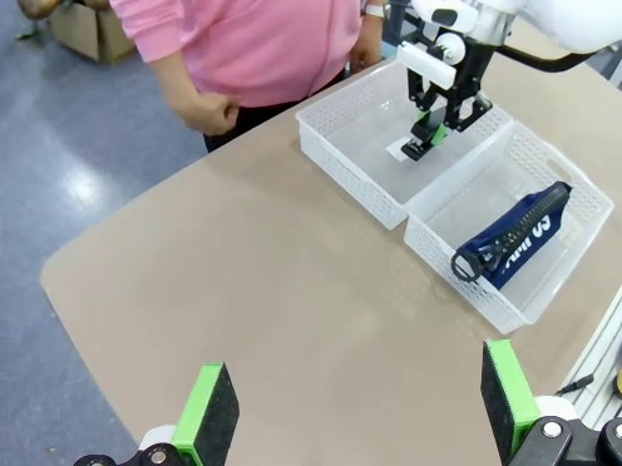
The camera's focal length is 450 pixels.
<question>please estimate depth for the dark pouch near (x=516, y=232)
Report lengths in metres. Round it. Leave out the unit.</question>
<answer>0.53</answer>
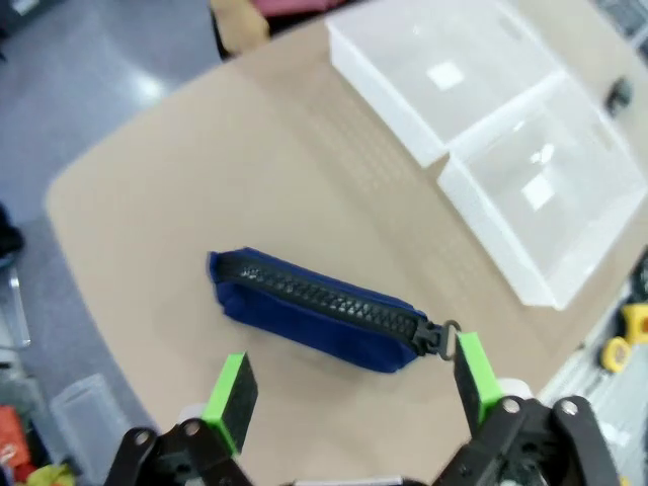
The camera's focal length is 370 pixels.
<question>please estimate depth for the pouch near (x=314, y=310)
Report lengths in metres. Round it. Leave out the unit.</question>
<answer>0.30</answer>
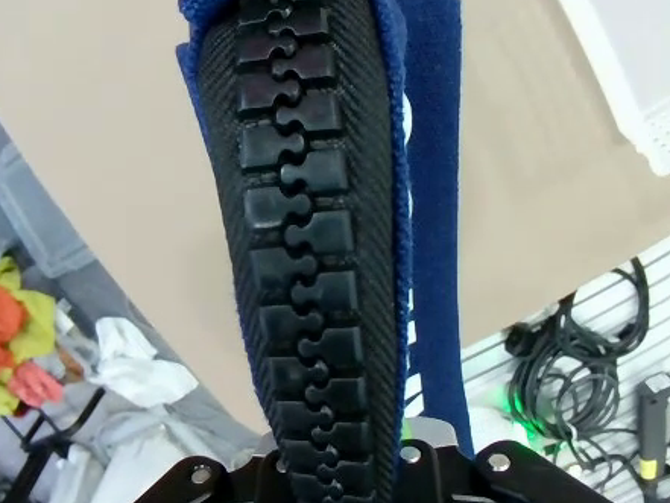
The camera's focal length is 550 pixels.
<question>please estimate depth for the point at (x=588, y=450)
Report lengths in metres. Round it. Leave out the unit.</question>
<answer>0.68</answer>
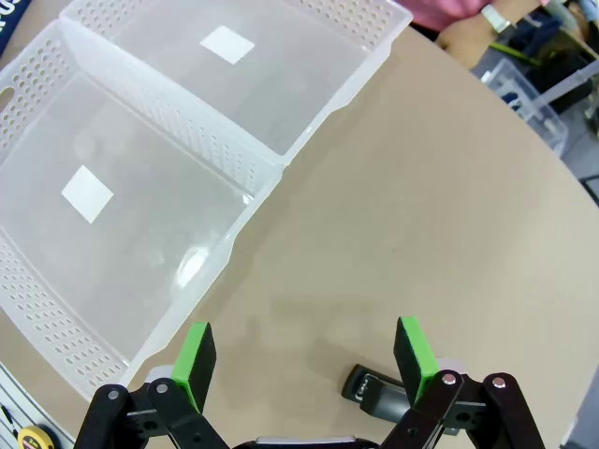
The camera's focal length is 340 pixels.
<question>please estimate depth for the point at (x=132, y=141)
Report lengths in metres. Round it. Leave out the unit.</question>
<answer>0.29</answer>
